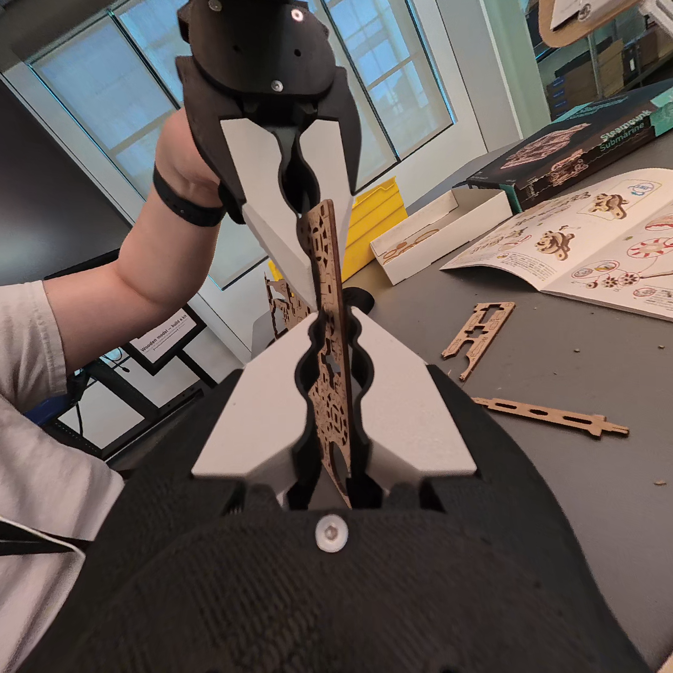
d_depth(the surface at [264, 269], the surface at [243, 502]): 279.5 centimeters
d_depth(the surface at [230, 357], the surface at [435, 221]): 226.1 centimeters
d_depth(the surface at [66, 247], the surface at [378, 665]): 114.0 centimeters
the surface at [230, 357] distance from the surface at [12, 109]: 203.2 centimeters
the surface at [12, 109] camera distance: 104.5 centimeters
